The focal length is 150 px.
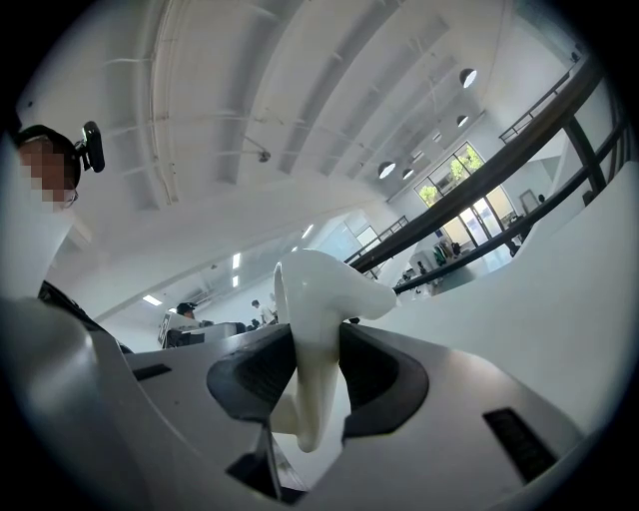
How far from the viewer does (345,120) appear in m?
3.075

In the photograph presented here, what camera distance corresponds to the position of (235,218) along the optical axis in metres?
2.663

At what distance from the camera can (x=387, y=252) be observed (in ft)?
2.129

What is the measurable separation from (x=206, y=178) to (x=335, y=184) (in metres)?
3.778

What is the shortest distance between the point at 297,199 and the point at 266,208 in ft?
2.972

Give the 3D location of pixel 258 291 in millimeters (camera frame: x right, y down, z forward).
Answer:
(-2731, 1715, 6361)

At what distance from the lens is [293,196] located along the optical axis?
3.639m

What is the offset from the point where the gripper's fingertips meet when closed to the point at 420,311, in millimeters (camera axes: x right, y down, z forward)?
(354, 147, 336)

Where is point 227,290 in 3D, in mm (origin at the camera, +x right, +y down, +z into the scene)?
(-4117, 1673, 6047)

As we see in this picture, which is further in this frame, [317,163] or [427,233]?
[317,163]

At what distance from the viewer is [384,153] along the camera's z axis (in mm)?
4766

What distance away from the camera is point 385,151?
4668 mm

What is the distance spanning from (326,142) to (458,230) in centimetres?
612.4

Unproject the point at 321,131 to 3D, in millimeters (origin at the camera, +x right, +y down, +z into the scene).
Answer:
(62, -2927, 3036)

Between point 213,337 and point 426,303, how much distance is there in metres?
0.604

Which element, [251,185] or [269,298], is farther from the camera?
[269,298]

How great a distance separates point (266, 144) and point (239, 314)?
20.939 ft

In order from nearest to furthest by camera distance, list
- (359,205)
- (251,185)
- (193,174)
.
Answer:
(193,174)
(251,185)
(359,205)

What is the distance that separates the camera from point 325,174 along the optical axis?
4.549 meters

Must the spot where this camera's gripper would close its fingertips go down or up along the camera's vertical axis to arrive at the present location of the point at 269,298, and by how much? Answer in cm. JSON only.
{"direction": "down", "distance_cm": 194.0}

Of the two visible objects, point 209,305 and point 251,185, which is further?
point 209,305

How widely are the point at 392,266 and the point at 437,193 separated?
4265mm

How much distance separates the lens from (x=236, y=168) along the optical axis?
247.0cm

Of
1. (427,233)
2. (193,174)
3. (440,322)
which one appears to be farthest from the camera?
(193,174)

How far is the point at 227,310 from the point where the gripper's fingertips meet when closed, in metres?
7.400

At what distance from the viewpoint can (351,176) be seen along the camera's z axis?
5.255 m

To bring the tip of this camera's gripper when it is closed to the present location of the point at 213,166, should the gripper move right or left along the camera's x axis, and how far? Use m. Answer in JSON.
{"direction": "left", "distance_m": 1.931}
